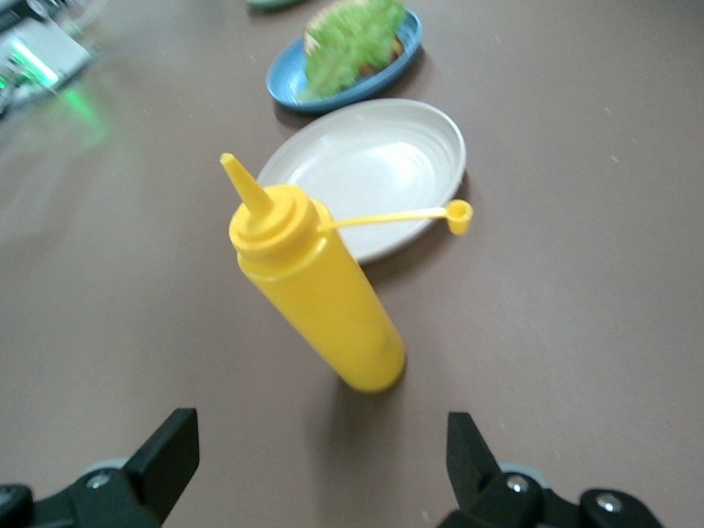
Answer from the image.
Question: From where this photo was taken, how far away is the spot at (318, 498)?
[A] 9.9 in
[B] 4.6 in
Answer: [A]

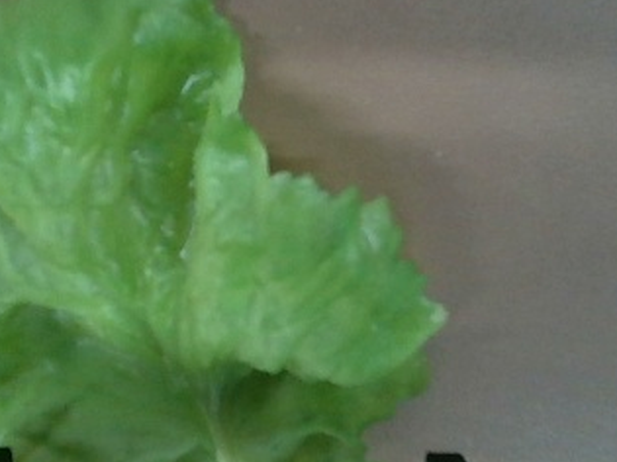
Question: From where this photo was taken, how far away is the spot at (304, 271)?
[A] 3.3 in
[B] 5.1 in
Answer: [B]

